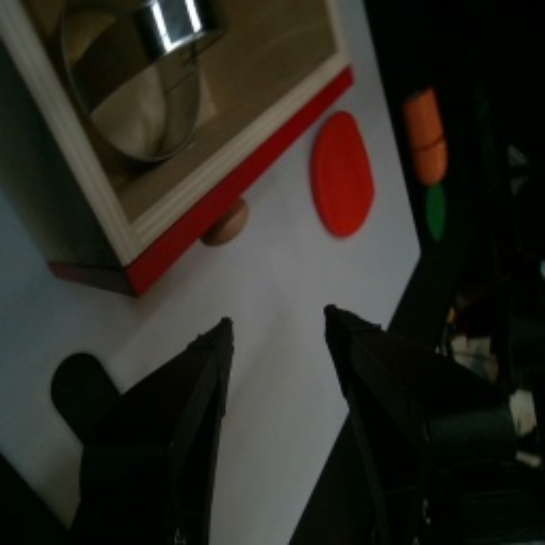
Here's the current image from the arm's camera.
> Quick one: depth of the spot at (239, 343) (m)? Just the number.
0.223
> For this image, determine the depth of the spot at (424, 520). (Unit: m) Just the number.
0.076
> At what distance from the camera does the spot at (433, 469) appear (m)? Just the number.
0.072
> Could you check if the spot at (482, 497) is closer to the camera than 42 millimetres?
no
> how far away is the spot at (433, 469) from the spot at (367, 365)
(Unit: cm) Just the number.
3.3
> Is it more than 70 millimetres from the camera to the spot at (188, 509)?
yes
